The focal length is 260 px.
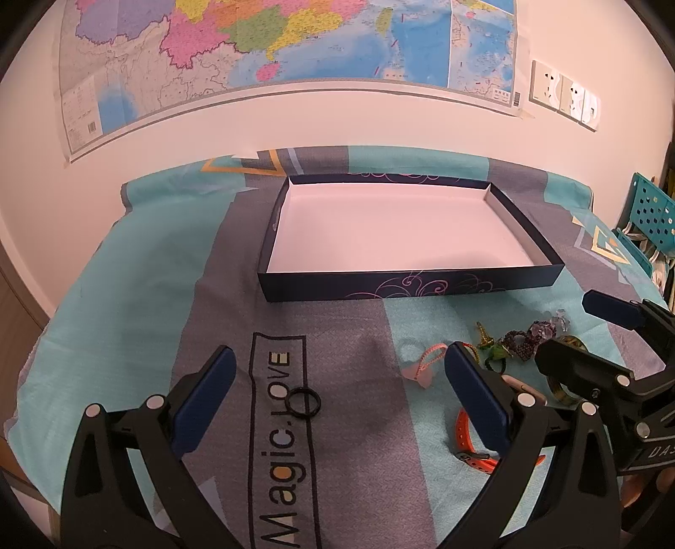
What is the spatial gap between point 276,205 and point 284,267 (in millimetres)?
77

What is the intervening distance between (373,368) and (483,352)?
8.6 centimetres

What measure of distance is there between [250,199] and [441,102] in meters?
0.33

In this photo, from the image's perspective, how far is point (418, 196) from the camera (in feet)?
1.10

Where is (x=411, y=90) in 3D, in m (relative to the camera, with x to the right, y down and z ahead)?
(0.111, -0.282, 0.318)

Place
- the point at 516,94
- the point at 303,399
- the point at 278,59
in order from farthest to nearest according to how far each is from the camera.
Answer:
the point at 516,94
the point at 278,59
the point at 303,399

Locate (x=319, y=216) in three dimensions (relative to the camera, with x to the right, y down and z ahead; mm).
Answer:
(-24, -66, 297)

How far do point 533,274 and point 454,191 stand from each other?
18.1cm

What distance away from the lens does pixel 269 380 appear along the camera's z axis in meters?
0.16

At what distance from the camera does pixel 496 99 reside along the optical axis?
12.30 inches

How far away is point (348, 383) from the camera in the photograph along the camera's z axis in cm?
15.9

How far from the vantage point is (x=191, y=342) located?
17.6cm

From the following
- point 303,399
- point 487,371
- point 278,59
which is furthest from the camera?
point 278,59

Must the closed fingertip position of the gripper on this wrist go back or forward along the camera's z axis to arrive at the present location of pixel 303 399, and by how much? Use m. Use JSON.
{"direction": "forward", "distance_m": 0.019}

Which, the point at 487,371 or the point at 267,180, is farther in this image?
the point at 267,180

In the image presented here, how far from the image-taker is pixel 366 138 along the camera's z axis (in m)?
0.37

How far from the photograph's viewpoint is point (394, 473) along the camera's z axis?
0.11 meters

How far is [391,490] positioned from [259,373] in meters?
0.11

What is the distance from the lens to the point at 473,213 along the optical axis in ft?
1.02

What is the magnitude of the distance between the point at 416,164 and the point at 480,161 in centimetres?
12.9

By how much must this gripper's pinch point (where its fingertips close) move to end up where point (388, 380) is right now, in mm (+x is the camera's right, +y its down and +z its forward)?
(33, 36, 29)

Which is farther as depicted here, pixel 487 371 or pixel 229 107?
pixel 229 107

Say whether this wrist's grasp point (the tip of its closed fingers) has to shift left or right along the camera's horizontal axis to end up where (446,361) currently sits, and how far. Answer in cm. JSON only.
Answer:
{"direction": "right", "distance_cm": 4.9}

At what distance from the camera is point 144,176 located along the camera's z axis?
36.0 cm

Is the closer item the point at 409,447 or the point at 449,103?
the point at 409,447

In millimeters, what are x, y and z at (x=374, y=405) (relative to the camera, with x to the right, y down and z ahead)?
(22, 83, 147)

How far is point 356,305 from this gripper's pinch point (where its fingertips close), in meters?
0.08
